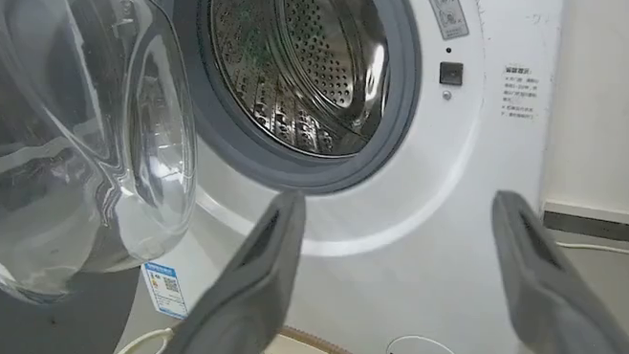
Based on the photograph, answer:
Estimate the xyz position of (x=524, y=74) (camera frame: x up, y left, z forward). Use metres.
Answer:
(0.093, -0.187, 0.404)

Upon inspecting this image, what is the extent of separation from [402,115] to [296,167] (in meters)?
0.176

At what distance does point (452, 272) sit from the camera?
1.708 ft

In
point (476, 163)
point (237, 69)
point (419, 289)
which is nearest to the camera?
point (476, 163)

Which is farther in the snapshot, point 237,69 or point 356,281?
point 237,69

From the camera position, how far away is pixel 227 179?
664mm

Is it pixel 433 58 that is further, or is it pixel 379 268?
pixel 379 268

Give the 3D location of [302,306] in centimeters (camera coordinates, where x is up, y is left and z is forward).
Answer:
(-18.0, 1.5, 66.2)

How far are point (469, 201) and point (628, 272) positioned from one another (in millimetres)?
591

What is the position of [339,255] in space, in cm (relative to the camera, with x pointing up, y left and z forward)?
(-9.7, -3.4, 59.1)

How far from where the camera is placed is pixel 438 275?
1.746 feet

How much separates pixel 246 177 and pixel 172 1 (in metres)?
0.222

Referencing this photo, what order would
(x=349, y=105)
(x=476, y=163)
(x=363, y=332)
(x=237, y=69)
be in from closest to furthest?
(x=476, y=163) → (x=363, y=332) → (x=237, y=69) → (x=349, y=105)

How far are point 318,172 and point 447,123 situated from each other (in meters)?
0.178

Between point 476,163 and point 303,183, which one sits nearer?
point 476,163

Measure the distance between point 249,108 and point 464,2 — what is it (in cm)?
38.2

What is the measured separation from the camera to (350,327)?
2.094 ft

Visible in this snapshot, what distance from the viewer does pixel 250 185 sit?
2.122ft

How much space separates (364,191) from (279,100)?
0.323 metres

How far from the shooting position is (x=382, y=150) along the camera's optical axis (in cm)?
53.0

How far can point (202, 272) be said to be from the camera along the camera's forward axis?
745 millimetres

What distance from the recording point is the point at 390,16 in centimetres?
46.9

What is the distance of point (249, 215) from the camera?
66.0cm
